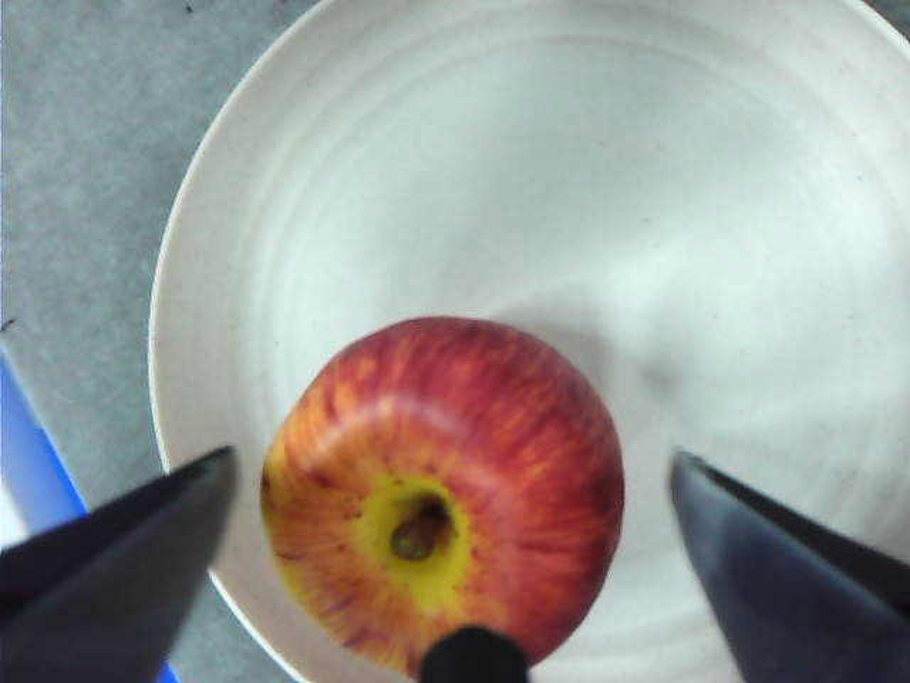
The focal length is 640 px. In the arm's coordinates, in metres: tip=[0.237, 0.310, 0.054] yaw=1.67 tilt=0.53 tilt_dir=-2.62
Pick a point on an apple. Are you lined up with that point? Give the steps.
Apple: pixel (444, 468)
Spot straight below the gripper: (465, 463)
Gap right in the picture ≈ 0.002 m
Gap up in the picture ≈ 0.001 m
Picture right, in the arm's axes = (cos(yaw), sin(yaw)) = (cos(1.67), sin(1.67)) = (-0.099, 0.995)
Picture up, in the arm's axes = (-sin(yaw), cos(yaw)) = (-0.995, -0.099)
Move = gap right × picture right + gap up × picture up = 0.002 × (-0.099, 0.995) + 0.001 × (-0.995, -0.099) = (-0.001, 0.002) m
New position = tip + move = (0.237, 0.310) + (-0.001, 0.002) = (0.236, 0.312) m
Distance to move = √((-0.001)² + 0.002²) = 0.002 m
Lined up (within 0.02 m)? 0.002 < 0.02, so yes
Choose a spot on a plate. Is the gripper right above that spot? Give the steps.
Plate: pixel (659, 185)
Spot straight below the gripper: (465, 463)
Gap right in the picture ≈ 0.042 m
Gap up in the picture ≈ 0.069 m
Picture right, in the arm's axes = (cos(yaw), sin(yaw)) = (cos(1.67), sin(1.67)) = (-0.099, 0.995)
Picture up, in the arm's axes = (-sin(yaw), cos(yaw)) = (-0.995, -0.099)
Move = gap right × picture right + gap up × picture up = 0.042 × (-0.099, 0.995) + 0.069 × (-0.995, -0.099) = (-0.073, 0.035) m
New position = tip + move = (0.237, 0.310) + (-0.073, 0.035) = (0.164, 0.345) m
Distance to move = √((-0.073)² + 0.035²) = 0.081 m
Lined up (within 0.02 m)? 0.081 ≥ 0.02, so no
